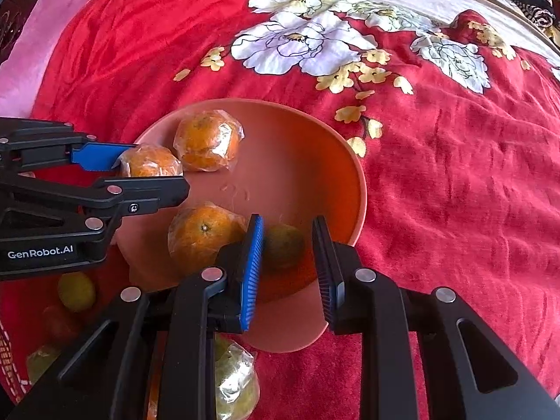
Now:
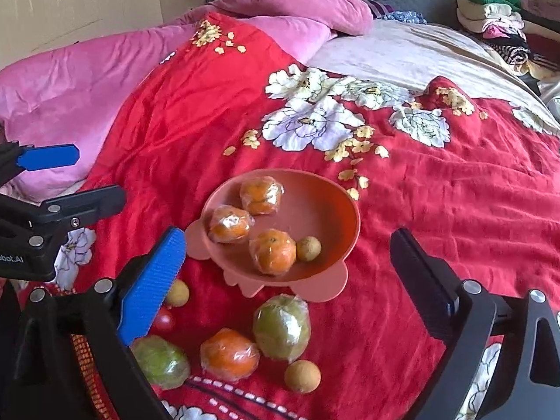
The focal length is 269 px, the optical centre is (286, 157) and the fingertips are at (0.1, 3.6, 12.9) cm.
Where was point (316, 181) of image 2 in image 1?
[298, 121]
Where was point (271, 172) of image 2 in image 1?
[230, 103]
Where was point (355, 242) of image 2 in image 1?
[359, 233]
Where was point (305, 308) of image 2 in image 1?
[249, 360]
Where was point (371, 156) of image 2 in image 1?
[388, 89]
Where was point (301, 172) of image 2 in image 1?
[277, 105]
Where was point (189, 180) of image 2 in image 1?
[122, 115]
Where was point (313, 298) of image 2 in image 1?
[268, 347]
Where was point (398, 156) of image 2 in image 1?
[427, 94]
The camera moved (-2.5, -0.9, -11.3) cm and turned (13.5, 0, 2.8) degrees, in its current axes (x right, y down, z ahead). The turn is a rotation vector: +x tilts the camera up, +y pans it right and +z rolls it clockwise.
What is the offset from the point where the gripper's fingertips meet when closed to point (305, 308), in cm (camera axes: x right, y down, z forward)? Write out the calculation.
In image 1: (249, 360)
Lens distortion: too large to triangulate
Depth ≈ 17.6 cm
Right of the camera ≈ 1.4 cm
Down from the camera ≈ 11.1 cm
From the fingertips = (right, down, depth) - fingertips = (1.4, 11.1, 17.6) - (0.1, 3.6, 12.9) = (1.3, 7.5, 4.7) cm
Is that point where the fingertips would close? no
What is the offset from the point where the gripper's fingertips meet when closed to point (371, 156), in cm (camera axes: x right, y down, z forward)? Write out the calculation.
In image 1: (388, 89)
Lens distortion: too large to triangulate
Depth ≈ 31.7 cm
Right of the camera ≈ 10.4 cm
Down from the camera ≈ -0.2 cm
From the fingertips = (right, down, depth) - fingertips = (10.4, -0.2, 31.7) - (0.1, 3.6, 12.9) = (10.3, -3.8, 18.8) cm
Is that point where the fingertips would close? no
